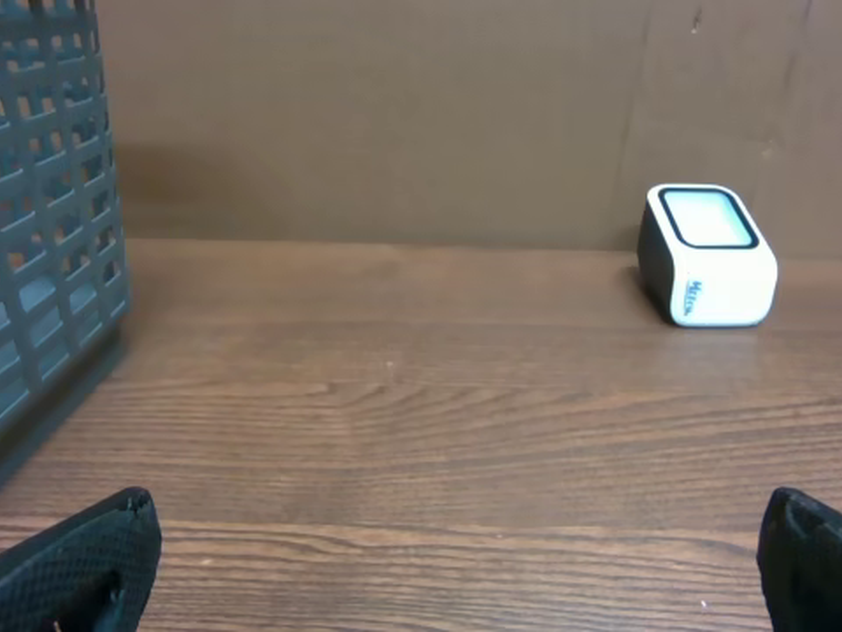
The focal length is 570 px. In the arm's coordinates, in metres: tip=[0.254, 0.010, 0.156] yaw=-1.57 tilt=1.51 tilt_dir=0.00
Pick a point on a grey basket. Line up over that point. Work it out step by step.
Grey basket: at (2, 193)
Spot straight below the gripper: below the picture
Gap right in the picture ~ -0.216 m
Gap up in the picture ~ 0.199 m
Picture right, in the arm's axes = (cos(yaw), sin(yaw)) = (cos(-1.57), sin(-1.57)) = (0.001, -1.000)
Picture up, in the arm's axes = (-sin(yaw), cos(yaw)) = (1.000, 0.001)
Move = gap right * picture right + gap up * picture up = -0.216 * (0.001, -1.000) + 0.199 * (1.000, 0.001) = (0.199, 0.216) m
Goal = tip + move = (0.254, 0.010) + (0.199, 0.216) = (0.453, 0.226) m
Length of the move = sqrt(0.199**2 + 0.216**2) = 0.294 m
Lined up to begin with (within 0.02 m)? 0.294 >= 0.02, so no
